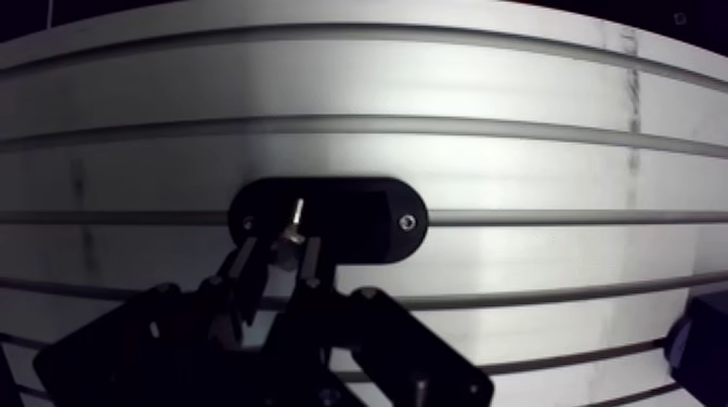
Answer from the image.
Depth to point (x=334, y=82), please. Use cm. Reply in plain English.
Measured from the camera, point (x=334, y=82) is 20.7cm away.

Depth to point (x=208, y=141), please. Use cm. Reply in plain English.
Measured from the camera, point (x=208, y=141) is 21.1cm away.

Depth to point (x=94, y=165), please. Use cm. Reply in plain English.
Measured from the camera, point (x=94, y=165) is 21.1cm away.

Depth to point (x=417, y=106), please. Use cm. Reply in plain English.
Measured from the camera, point (x=417, y=106) is 21.1cm away.

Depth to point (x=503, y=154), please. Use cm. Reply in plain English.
Measured from the camera, point (x=503, y=154) is 21.7cm away.

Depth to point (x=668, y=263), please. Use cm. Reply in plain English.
Measured from the camera, point (x=668, y=263) is 23.5cm away.

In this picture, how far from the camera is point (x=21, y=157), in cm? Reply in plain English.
The estimated depth of point (x=21, y=157) from the camera is 20.7cm.

